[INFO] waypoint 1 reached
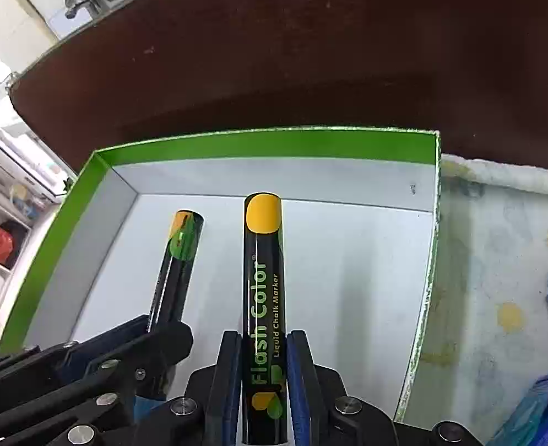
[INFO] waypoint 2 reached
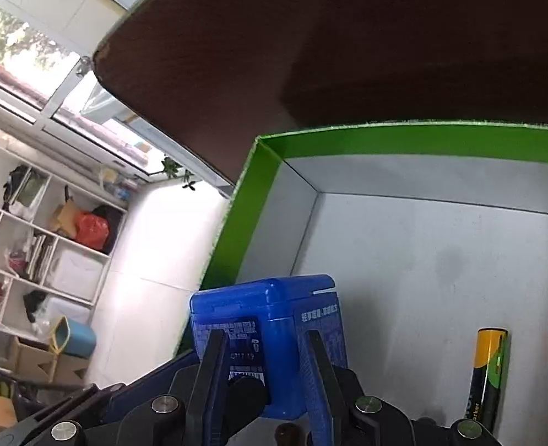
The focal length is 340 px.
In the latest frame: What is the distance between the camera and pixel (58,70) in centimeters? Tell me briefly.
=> It's about 119.5 cm away.
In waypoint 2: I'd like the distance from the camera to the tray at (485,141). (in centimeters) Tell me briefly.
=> Approximately 11.7 cm.
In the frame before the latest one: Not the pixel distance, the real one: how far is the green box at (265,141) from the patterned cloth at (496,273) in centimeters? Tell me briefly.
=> approx 15.4 cm
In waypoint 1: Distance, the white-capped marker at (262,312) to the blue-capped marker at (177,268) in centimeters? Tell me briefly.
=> Close to 6.8 cm.
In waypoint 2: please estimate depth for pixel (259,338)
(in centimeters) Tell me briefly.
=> Estimated at 11.9 cm.
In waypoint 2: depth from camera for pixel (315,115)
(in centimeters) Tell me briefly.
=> 18.2 cm, roughly.
